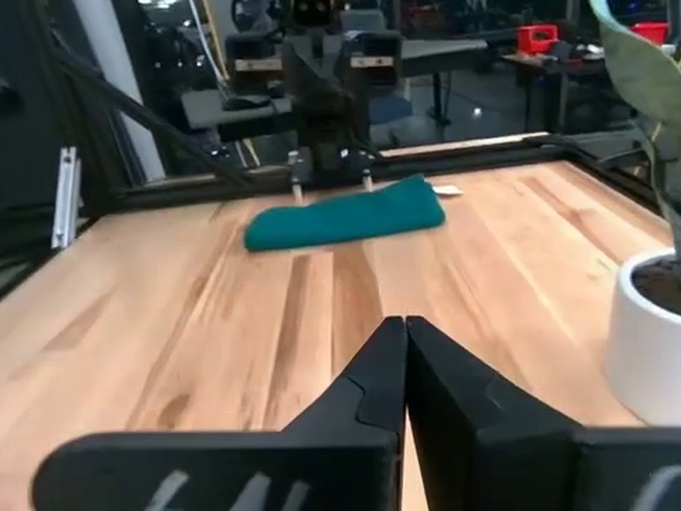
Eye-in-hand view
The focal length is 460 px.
Operator: So how far is the point at (676,185) from the point at (389,237)?
A: 327mm
B: 155mm
Robot: A: 327mm
Operator: Identify the one closer to the camera: the point at (416,193) or the point at (365,54).
A: the point at (365,54)
B: the point at (416,193)
Robot: A: the point at (365,54)
Operator: So which is further, the point at (430,355) or the mat near (349,222)?
A: the point at (430,355)
B: the mat near (349,222)
Robot: B: the mat near (349,222)
Operator: what's the real distance the point at (353,347) to the mat near (349,222)
A: 230mm
B: 379mm
Robot: A: 230mm
Operator: hey which is further back, the point at (389,237) or the point at (353,347)
A: the point at (389,237)
B: the point at (353,347)
Robot: A: the point at (389,237)
Operator: checking depth order, the point at (0,486) or the point at (676,185) nearer the camera?
A: the point at (0,486)
B: the point at (676,185)
Robot: B: the point at (676,185)
